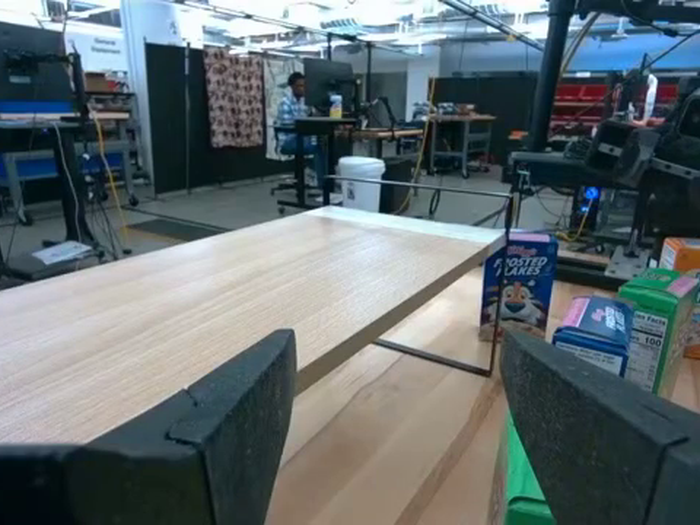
> Would translating the gripper in the image's +x direction increase its horizontal distance from the partly hidden blue box at (x=594, y=333)?
no
> Looking at the image, are the gripper's fingertips to the left or to the right of the green box at (x=659, y=290)?
left
